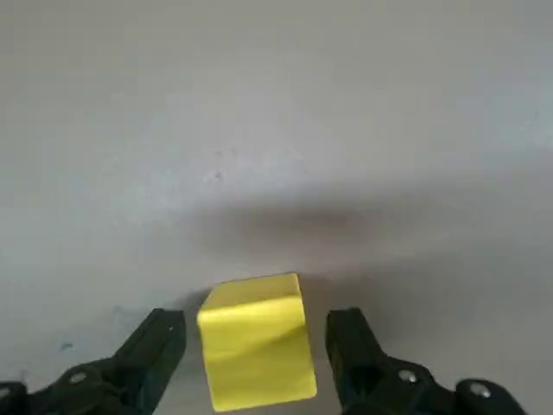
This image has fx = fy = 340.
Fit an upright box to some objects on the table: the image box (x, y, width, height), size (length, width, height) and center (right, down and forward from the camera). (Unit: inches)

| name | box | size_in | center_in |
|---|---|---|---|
| yellow cube | [197, 273, 119, 139] | [2.0, 1.9, 1.9] | [-0.3, 2.5, 6.9] |

